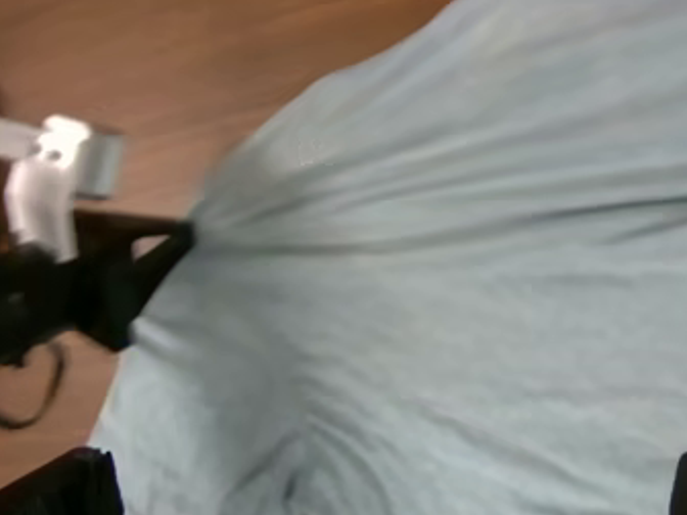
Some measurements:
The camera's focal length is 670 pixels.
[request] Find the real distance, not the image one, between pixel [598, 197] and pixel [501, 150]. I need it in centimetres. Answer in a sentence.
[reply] The 3D distance between pixel [598, 197] and pixel [501, 150] comes to 6.4 cm.
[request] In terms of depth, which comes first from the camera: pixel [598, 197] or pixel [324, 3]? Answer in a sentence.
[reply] Pixel [598, 197] and pixel [324, 3] differ in depth, and the closer of them is pixel [598, 197].
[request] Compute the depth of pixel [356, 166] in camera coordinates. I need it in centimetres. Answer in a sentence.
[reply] The scene depth at pixel [356, 166] is 43.4 cm.
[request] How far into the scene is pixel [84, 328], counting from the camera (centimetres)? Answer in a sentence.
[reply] From the viewpoint of this photo, pixel [84, 328] is 36.9 cm away.
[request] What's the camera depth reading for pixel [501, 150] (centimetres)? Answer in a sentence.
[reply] The photo places pixel [501, 150] at a depth of 39.5 cm.
